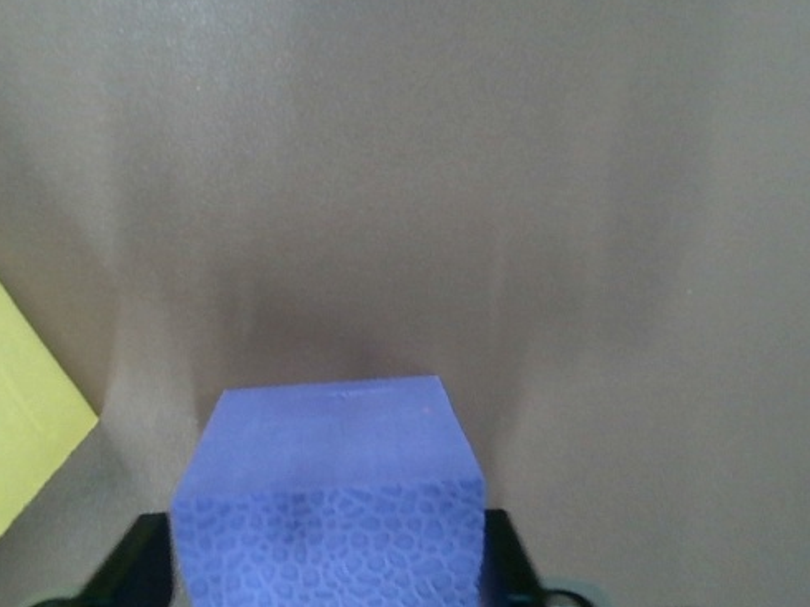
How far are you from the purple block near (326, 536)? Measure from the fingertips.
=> 0.048 m
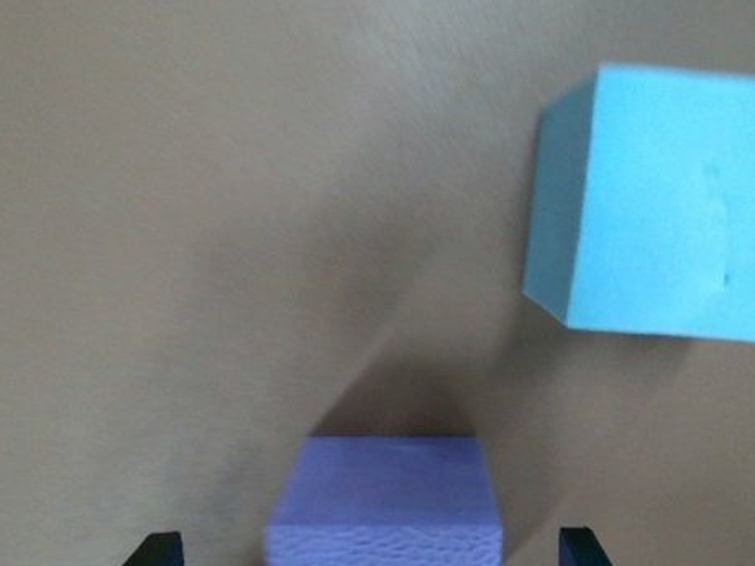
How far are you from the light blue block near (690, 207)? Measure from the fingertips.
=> 0.113 m
